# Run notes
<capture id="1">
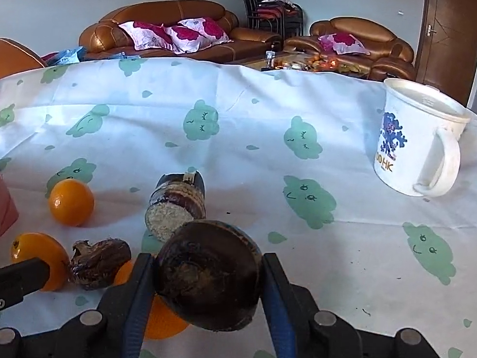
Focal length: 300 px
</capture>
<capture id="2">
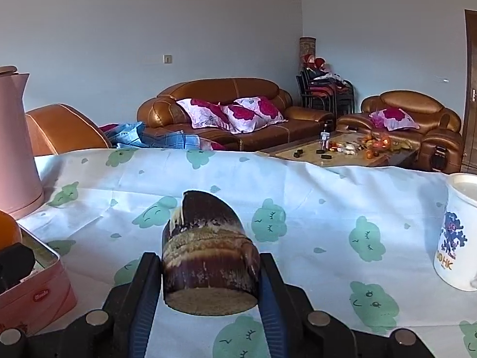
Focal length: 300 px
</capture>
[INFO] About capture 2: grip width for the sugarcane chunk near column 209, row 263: 3.8 centimeters
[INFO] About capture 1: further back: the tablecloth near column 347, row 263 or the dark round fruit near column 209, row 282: the tablecloth
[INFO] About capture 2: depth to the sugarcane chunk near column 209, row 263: 10.3 centimeters
